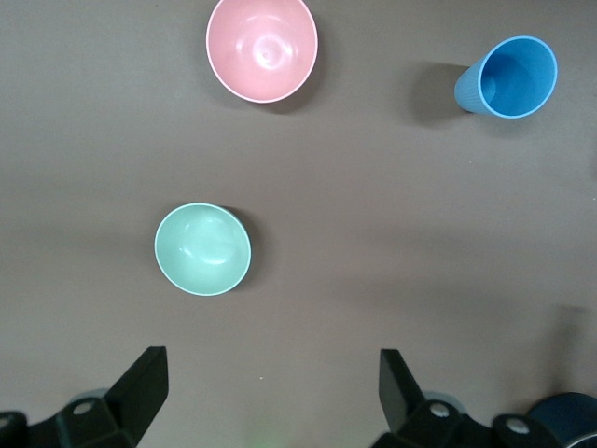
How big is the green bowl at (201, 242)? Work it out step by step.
Real size ≈ 13.6 cm
Edge pixels: (155, 249), (250, 249)
Size in the image = 250 − 155 = 95 px
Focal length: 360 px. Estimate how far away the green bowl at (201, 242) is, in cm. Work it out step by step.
Distance = focal length × real size / size in the image = 360 × 13.6 / 95 = 51.5 cm
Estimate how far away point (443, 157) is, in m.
0.507
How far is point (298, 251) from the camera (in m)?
0.550
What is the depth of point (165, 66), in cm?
49.3
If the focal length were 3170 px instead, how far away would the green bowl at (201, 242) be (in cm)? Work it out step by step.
Distance = focal length × real size / size in the image = 3170 × 13.6 / 95 = 453.8 cm
